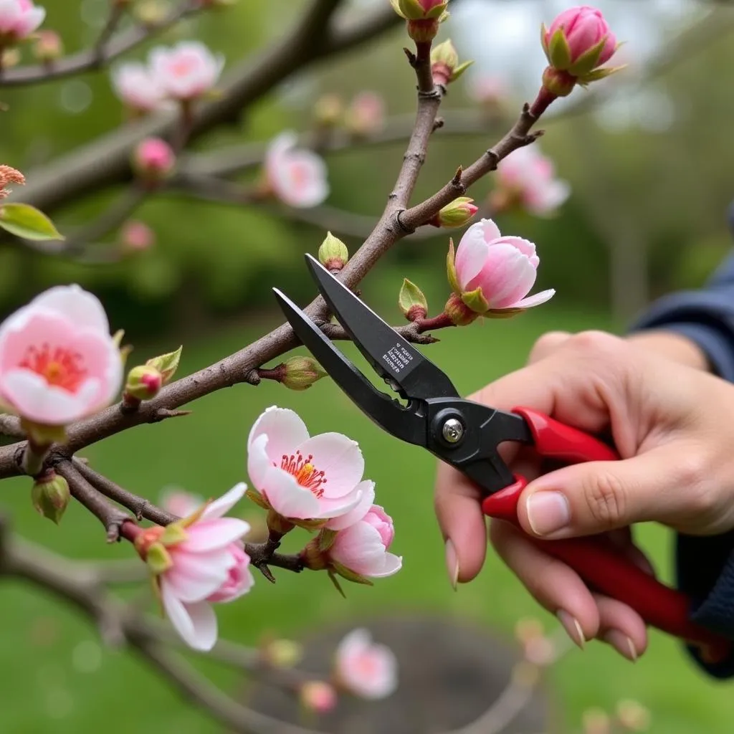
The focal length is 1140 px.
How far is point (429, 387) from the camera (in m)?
0.41
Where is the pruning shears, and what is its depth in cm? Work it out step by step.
Position in the image: (479, 446)
Endpoints: (274, 292), (725, 654)
Apparent size = √((725 - 274)² + (654 - 292)²) = 578 px
True size ≈ 22.0 cm
Distance from the camera = focal length · true size / apparent size = 1140 · 22.0 / 578 = 43.4 cm
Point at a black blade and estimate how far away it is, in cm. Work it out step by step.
Position in the image: (354, 378)
Endpoints: (273, 291), (424, 445)
Apparent size = √((424 - 273)² + (445 - 291)²) = 216 px
True size ≈ 7.3 cm
Distance from the camera = focal length · true size / apparent size = 1140 · 7.3 / 216 = 38.5 cm
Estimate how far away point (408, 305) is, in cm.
35.2
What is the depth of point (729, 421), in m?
0.44
